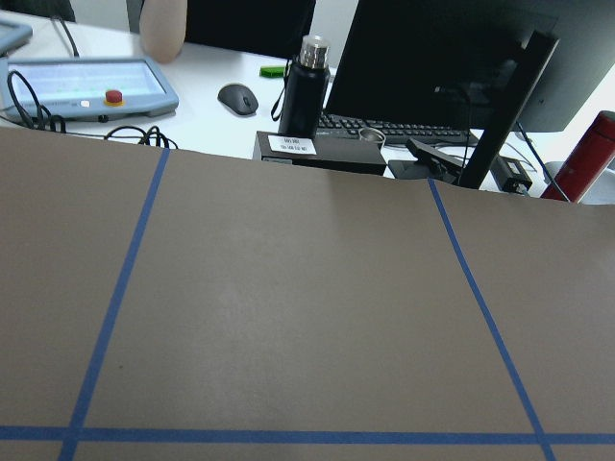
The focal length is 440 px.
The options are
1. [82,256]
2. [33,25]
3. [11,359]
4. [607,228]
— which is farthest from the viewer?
[33,25]

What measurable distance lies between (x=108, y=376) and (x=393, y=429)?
0.245 metres

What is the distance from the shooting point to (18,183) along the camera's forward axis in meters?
0.505

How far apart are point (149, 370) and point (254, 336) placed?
3.82 inches

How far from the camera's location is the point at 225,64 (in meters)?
1.102

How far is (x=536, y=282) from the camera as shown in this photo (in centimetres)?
57.1

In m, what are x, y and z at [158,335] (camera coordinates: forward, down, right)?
(0.402, 0.097, -0.136)

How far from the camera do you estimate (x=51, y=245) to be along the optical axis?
451 millimetres

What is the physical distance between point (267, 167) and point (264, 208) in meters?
0.092

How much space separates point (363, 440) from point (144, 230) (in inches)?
12.29

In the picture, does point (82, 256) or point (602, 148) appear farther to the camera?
point (602, 148)

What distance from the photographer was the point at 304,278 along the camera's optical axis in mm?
492

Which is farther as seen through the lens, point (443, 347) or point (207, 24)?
point (207, 24)

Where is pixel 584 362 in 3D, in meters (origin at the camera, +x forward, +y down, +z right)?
(0.489, 0.148, 0.307)

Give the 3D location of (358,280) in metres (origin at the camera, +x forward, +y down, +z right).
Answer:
(0.506, 0.059, 0.058)

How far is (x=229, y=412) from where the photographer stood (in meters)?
0.365

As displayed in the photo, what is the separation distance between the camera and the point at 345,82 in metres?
0.694

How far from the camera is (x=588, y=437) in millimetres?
420

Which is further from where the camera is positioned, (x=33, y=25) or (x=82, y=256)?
(x=33, y=25)

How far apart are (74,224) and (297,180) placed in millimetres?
287

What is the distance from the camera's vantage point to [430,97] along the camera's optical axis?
73.9cm

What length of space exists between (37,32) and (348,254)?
935 mm

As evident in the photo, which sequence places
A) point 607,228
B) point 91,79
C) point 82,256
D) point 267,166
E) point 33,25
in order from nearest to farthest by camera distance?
point 82,256
point 267,166
point 607,228
point 91,79
point 33,25
